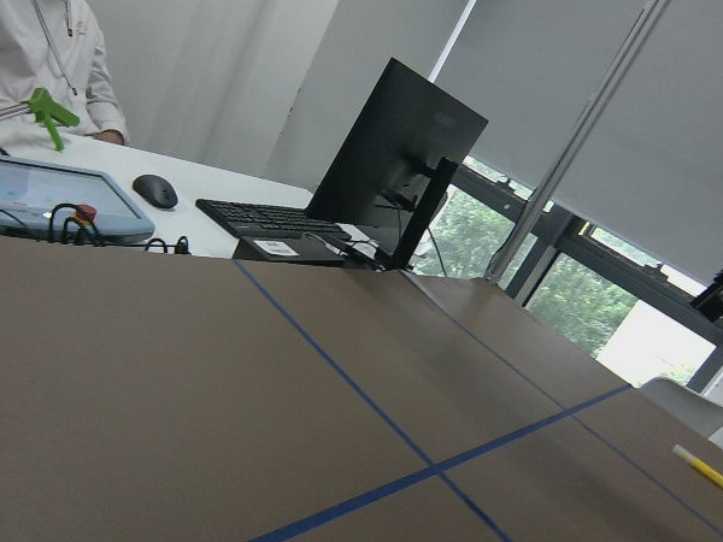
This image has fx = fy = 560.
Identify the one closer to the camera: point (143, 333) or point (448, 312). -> point (143, 333)
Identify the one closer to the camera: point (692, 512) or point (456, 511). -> point (456, 511)
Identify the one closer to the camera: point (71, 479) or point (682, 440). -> point (71, 479)
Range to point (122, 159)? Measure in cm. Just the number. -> 125.2
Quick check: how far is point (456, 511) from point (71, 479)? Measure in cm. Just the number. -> 33.2
